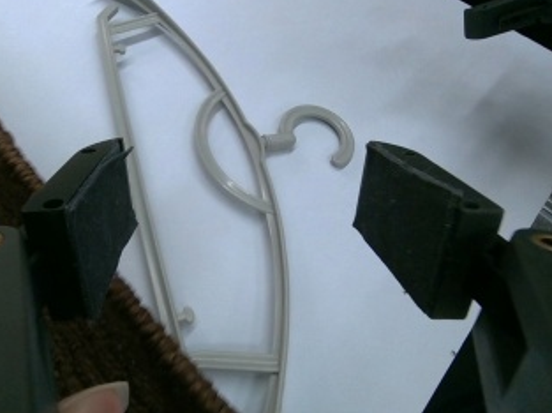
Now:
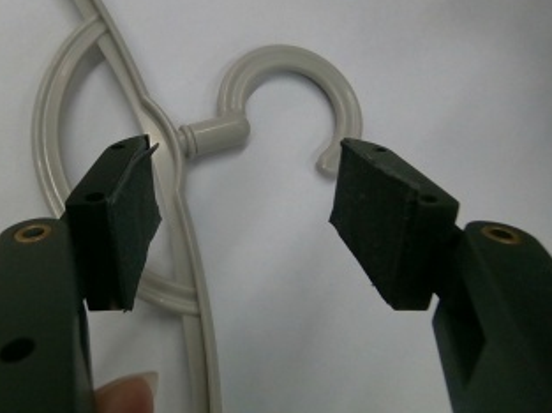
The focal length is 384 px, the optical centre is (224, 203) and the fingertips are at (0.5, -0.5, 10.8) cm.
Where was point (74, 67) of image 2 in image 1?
[210, 109]
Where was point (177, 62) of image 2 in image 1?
[258, 109]
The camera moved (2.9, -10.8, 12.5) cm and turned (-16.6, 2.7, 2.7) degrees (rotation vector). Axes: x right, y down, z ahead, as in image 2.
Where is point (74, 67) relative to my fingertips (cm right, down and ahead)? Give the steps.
In image 1: (210, 109)
Lens distortion: small
Without the rotation = (210, 109) rotated by (16.6, -2.7, -2.7) degrees = (181, -21)
Parallax in x = 181 - 74 = 107 px
Pixels from centre = 181 - 224 = -43 px
Depth = (focal length × move right - pixels from centre × move ahead) / parallax = (384 × 2.9 - (-43) × 12.5) / 107 = (1113.6 - (-537.5)) / 107 = 1651.1 / 107 = 15.4 cm
Right of the camera = (x - centre x) × depth / focal length = (74 - 224) × 15.4 / 384 = -6.0 cm
Down from the camera = (y - centre y) × depth / focal length = (67 - 203) × 15.4 / 384 = -5.5 cm
Offset = (right, down, depth) - fingertips = (-6.0, -5.5, 15.4) - (0.5, -0.5, 10.8) = (-6.5, -5.0, 4.6) cm
Between the fingers? no
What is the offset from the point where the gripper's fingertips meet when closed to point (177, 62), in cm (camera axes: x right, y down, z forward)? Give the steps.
In image 1: (258, 109)
Lens distortion: small
Without the rotation = (258, 109) rotated by (16.6, -2.7, -2.7) degrees = (235, -23)
Parallax in y = -23 - 62 = -85 px
Pixels from centre = -23 - 203 = -226 px
Depth = (focal length × move down - pixels from centre × move ahead) / parallax = (384 × (-10.8) - (-226) × 12.5) / (-85) = (-4147.2 - (-2825)) / (-85) = -1322.2 / (-85) = 15.6 cm
Right of the camera = (x - centre x) × depth / focal length = (177 - 224) × 15.6 / 384 = -1.9 cm
Down from the camera = (y - centre y) × depth / focal length = (62 - 203) × 15.6 / 384 = -5.7 cm
Offset = (right, down, depth) - fingertips = (-1.9, -5.7, 15.6) - (0.5, -0.5, 10.8) = (-2.4, -5.2, 4.8) cm
Between the fingers? no
